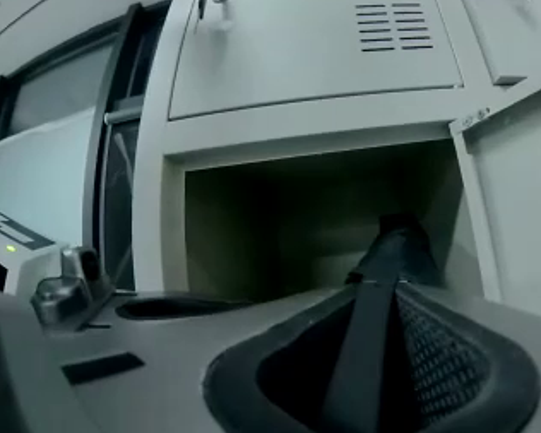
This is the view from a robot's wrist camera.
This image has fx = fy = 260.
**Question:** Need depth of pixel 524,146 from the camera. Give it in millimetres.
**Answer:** 103mm.

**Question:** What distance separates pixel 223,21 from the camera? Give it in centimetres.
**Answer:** 22.4cm.

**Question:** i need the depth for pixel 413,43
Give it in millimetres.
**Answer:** 164mm.

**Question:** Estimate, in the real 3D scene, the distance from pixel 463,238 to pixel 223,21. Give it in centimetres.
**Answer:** 33.1cm.

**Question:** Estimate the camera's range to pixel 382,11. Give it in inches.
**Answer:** 6.9in.

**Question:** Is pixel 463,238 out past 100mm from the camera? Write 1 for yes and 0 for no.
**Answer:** 1

